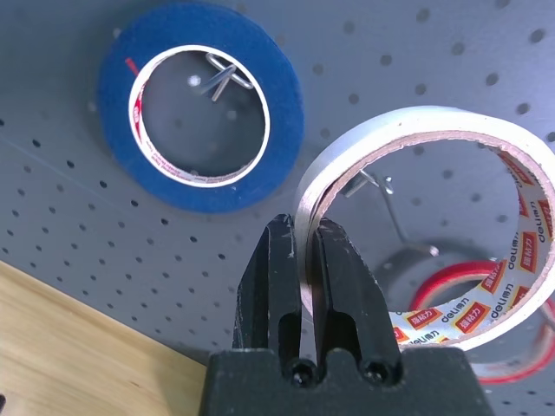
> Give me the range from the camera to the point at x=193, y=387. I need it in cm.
31.1 cm
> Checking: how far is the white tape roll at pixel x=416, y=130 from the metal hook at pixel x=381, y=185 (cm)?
12.4 cm
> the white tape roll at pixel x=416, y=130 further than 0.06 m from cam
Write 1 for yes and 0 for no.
1
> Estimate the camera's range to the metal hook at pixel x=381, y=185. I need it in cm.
21.2 cm
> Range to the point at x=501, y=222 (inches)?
8.5 in
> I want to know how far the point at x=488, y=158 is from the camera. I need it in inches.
7.7 in
